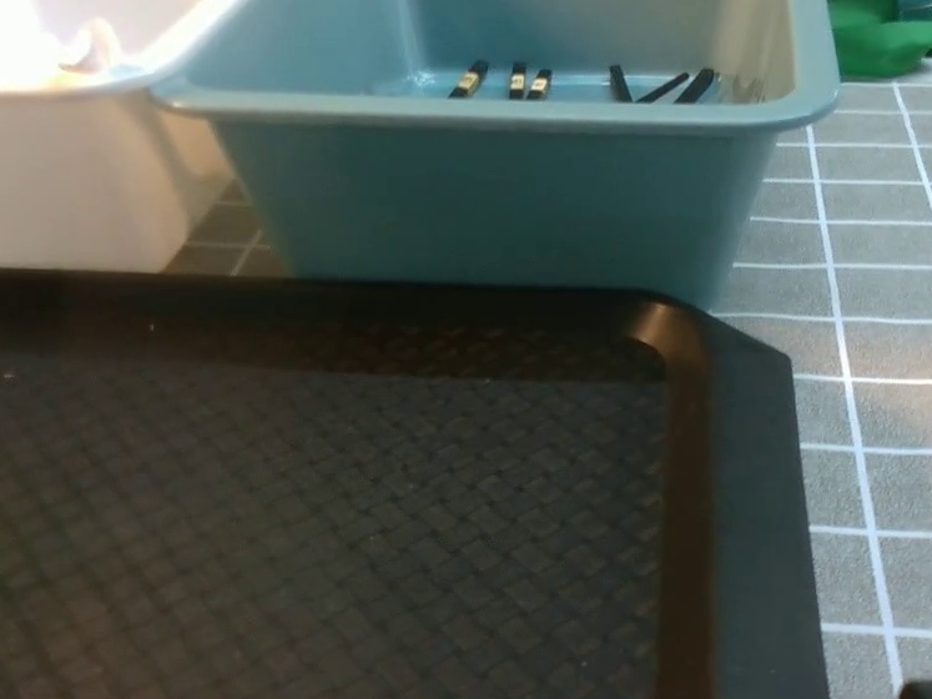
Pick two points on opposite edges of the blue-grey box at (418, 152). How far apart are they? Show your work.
Real span ~ 18.2 cm
Endpoints: (225, 152), (771, 152)
Span in pixels = 771 - 225 = 546 px
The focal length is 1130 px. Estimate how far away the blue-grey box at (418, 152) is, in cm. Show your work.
Distance = focal length * real span / span in pixels = 1130 * 18.2 / 546 = 37.7 cm
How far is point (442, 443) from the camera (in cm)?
37.3
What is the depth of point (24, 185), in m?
0.418
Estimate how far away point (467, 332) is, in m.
0.423
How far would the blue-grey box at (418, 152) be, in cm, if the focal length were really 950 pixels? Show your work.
Distance = focal length * real span / span in pixels = 950 * 18.2 / 546 = 31.7 cm
